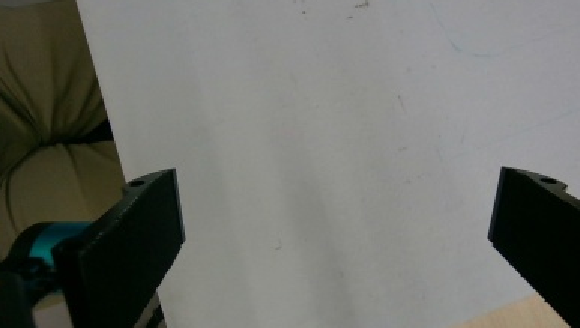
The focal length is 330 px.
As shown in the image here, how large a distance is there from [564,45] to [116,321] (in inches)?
14.94

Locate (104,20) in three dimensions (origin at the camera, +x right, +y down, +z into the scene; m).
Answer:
(-0.163, -0.126, 0.288)

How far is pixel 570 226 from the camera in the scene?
7.0cm

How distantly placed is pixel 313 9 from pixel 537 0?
20.6 cm

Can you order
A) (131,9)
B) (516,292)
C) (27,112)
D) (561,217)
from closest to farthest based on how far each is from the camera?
(561,217)
(516,292)
(131,9)
(27,112)

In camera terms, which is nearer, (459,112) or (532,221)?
(532,221)

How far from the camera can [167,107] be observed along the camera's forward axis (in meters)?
0.275

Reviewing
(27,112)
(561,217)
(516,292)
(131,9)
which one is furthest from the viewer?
(27,112)

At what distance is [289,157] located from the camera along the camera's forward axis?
0.881ft

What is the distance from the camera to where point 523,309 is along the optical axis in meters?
0.256

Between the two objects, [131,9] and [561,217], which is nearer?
[561,217]

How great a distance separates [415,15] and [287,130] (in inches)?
6.14

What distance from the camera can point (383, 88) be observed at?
27.7cm

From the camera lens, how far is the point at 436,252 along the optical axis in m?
0.256

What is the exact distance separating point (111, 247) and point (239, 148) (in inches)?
8.04

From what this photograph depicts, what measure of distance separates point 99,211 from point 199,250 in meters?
0.199

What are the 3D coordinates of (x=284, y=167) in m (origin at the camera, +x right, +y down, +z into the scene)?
(-0.004, 0.003, 0.267)

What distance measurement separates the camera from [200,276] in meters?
0.255

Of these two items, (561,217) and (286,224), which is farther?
(286,224)

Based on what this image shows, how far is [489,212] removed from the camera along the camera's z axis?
0.853ft

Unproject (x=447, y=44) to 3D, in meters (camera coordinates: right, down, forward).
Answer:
(0.139, -0.106, 0.283)

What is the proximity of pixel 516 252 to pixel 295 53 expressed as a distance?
0.774 feet

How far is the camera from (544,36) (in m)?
0.283
